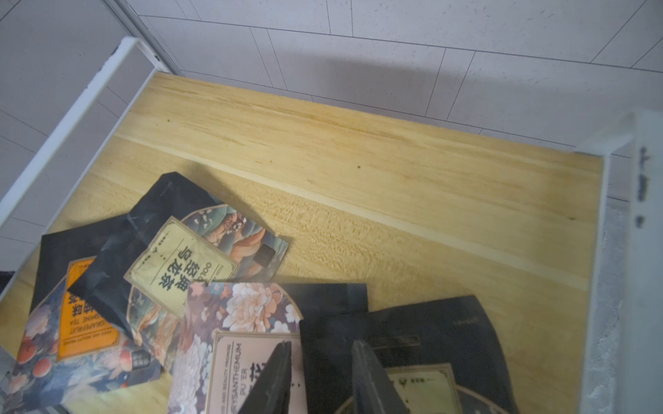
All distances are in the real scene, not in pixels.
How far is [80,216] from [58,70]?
21.39 inches

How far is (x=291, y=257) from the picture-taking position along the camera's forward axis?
0.386 ft

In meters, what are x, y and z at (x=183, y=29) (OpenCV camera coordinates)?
(-0.290, -0.374, 0.490)

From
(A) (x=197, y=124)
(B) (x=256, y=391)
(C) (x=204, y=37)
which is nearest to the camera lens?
(B) (x=256, y=391)

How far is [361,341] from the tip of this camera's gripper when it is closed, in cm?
1.6

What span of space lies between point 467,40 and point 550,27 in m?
0.079

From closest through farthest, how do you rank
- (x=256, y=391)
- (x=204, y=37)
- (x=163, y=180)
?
(x=256, y=391), (x=163, y=180), (x=204, y=37)

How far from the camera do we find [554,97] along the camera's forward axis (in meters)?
0.315

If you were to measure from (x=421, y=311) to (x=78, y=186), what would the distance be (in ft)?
0.750

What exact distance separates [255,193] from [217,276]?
4.6 centimetres

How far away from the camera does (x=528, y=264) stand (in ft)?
0.320

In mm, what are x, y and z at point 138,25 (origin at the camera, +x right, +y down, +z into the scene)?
(-411, -410, 525)

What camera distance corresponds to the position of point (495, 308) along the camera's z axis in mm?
95

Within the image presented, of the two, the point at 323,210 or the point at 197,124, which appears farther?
the point at 197,124

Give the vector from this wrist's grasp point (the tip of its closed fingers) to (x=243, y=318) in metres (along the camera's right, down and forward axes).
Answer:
(-0.035, -0.010, 0.008)

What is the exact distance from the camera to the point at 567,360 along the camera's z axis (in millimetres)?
86

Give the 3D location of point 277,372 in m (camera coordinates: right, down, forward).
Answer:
(-0.013, 0.044, 0.072)

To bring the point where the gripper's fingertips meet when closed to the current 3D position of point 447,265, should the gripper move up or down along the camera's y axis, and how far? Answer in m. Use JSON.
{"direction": "up", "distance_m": 0.031}

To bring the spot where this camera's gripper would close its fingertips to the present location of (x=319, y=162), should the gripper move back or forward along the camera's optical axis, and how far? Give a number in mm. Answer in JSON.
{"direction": "forward", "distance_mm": 37}

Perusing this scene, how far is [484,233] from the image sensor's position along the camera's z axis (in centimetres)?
10.5

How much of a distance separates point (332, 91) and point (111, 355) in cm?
48.4

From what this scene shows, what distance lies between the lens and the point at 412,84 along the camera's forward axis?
0.382m

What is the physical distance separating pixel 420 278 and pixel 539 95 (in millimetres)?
384

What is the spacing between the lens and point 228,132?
0.152 m

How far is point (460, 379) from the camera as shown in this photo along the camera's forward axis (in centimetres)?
8.6

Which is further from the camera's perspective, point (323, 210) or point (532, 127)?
point (532, 127)

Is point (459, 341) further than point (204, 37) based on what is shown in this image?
No
